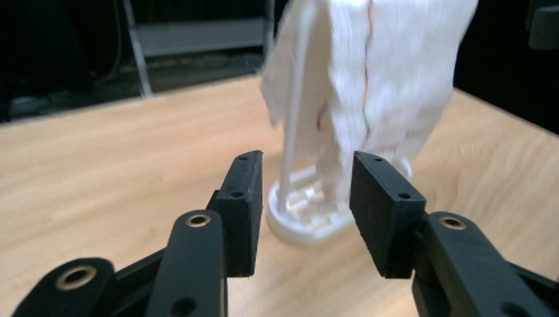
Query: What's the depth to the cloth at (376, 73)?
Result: 17.5 cm from the camera.
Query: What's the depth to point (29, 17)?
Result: 120.5 cm from the camera.
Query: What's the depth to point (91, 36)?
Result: 160.4 cm from the camera.
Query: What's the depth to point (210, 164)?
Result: 32.4 cm from the camera.
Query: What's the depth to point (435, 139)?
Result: 39.9 cm from the camera.
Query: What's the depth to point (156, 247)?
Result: 24.1 cm from the camera.
